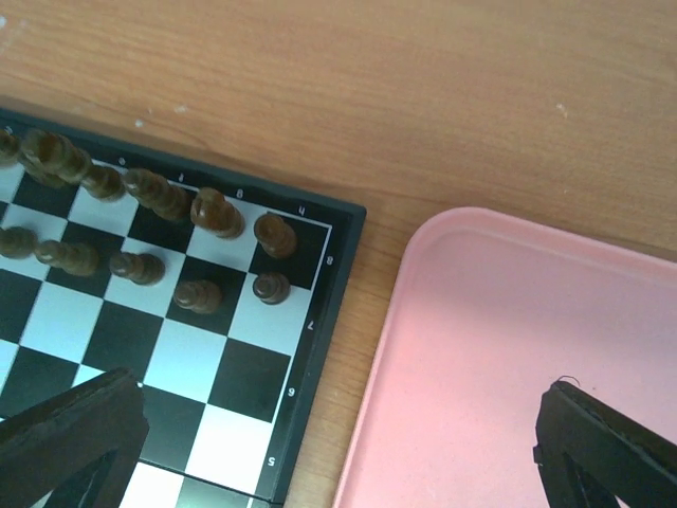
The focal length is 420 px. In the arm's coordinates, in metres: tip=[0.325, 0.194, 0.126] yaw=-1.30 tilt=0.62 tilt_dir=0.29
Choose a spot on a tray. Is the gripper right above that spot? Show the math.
Tray: pixel (506, 306)
Going straight down, the gripper lands at: (348, 360)
Gap right in the image ≈ 0.079 m
Gap up in the image ≈ 0.027 m
Image right, in the arm's axes = (cos(yaw), sin(yaw)) = (cos(-1.30), sin(-1.30)) = (0.267, -0.964)
Image up, in the arm's axes = (-sin(yaw), cos(yaw)) = (0.964, 0.267)
Move = gap right × image right + gap up × image up = 0.079 × (0.267, -0.964) + 0.027 × (0.964, 0.267) = (0.047, -0.069) m
Goal = tip + move = (0.325, 0.194) + (0.047, -0.069) = (0.372, 0.125) m
Length of the move = √(0.047² + (-0.069)²) = 0.083 m
Lined up (within 0.02 m)? 0.083 ≥ 0.02, so no
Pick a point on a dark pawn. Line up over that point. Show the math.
Dark pawn: pixel (142, 269)
Going straight down, the gripper lands at: (348, 360)
Gap right in the image ≈ -0.090 m
Gap up in the image ≈ 0.041 m
Image right, in the arm's axes = (cos(yaw), sin(yaw)) = (cos(-1.30), sin(-1.30)) = (0.267, -0.964)
Image up, in the arm's axes = (-sin(yaw), cos(yaw)) = (0.964, 0.267)
Move = gap right × image right + gap up × image up = -0.090 × (0.267, -0.964) + 0.041 × (0.964, 0.267) = (0.015, 0.098) m
Goal = tip + move = (0.325, 0.194) + (0.015, 0.098) = (0.340, 0.292) m
Length of the move = √(0.015² + 0.098²) = 0.099 m
Lined up before moving (within 0.02 m)? 0.099 ≥ 0.02, so no
